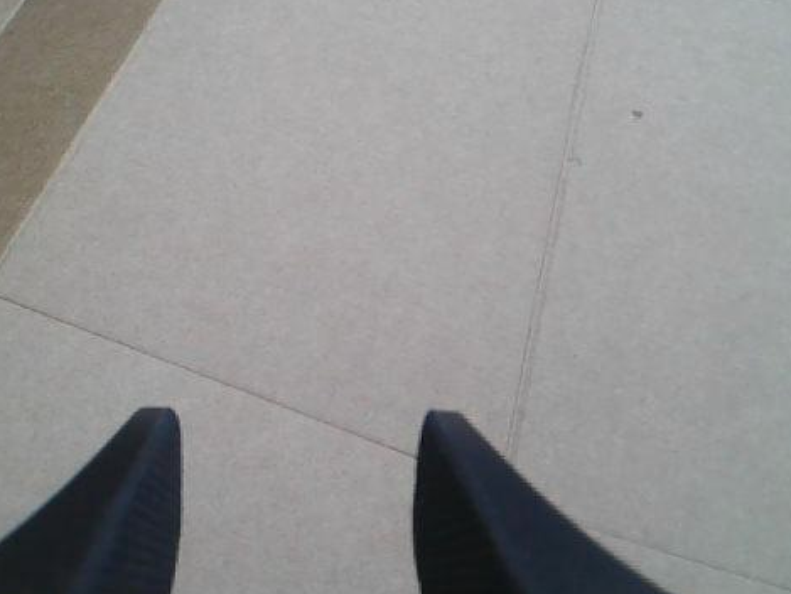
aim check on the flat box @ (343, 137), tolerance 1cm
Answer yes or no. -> No.
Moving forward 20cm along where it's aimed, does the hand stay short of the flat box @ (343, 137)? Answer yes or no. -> Yes.
